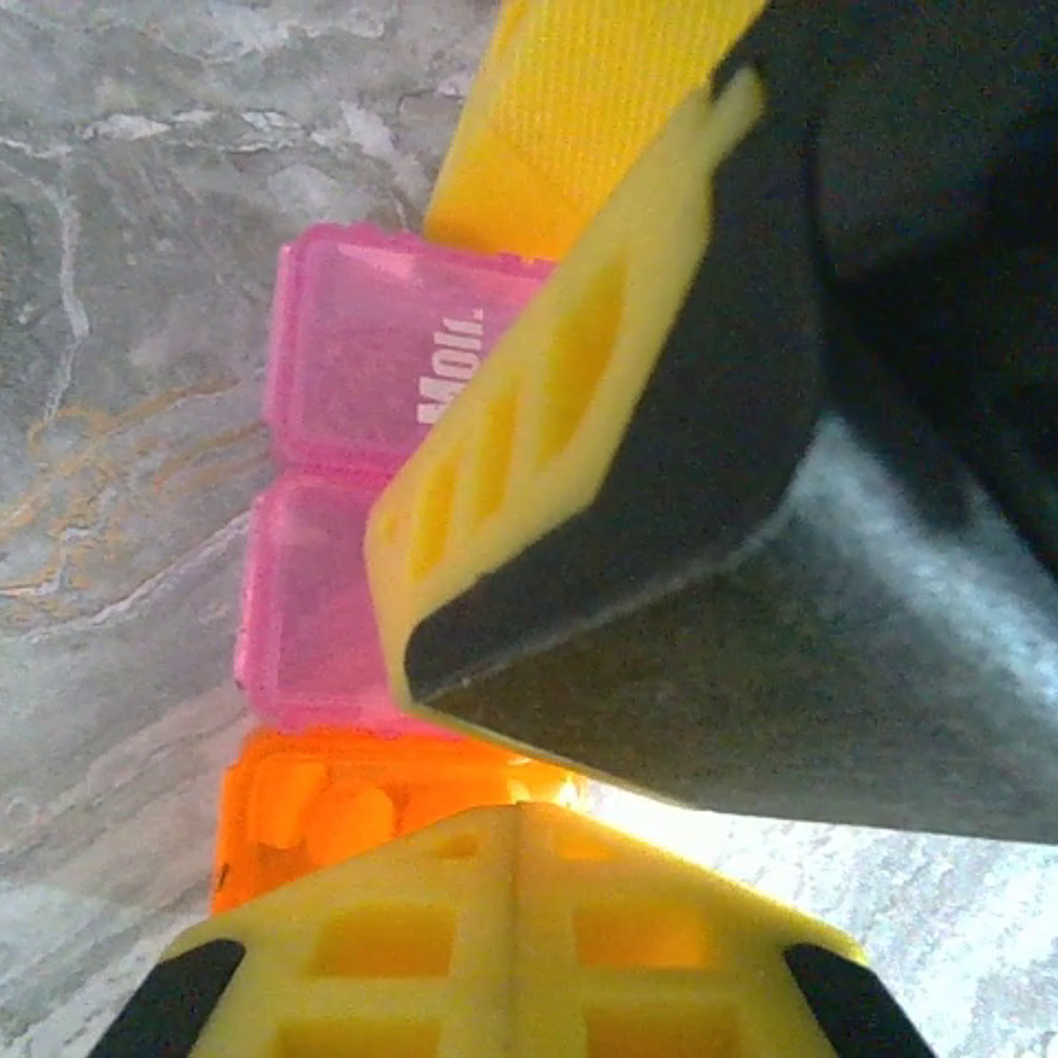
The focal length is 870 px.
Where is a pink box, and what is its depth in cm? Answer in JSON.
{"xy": [384, 325], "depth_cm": 10.0}
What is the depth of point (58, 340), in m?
0.11
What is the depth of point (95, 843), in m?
0.10
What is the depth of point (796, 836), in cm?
13.3
